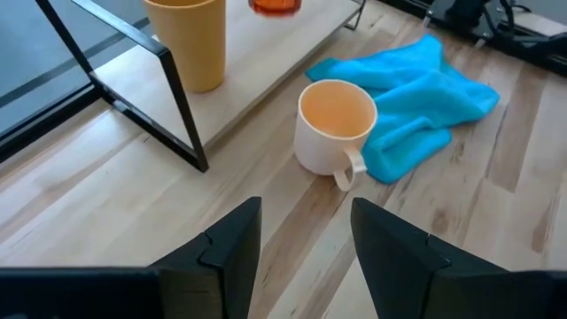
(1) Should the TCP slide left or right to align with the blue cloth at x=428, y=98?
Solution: right
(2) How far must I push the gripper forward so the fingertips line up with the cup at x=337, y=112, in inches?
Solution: 10.4 in
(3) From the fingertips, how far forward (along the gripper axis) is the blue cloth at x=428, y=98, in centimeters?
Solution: 32.3 cm
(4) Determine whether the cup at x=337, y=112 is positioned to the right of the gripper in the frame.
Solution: yes
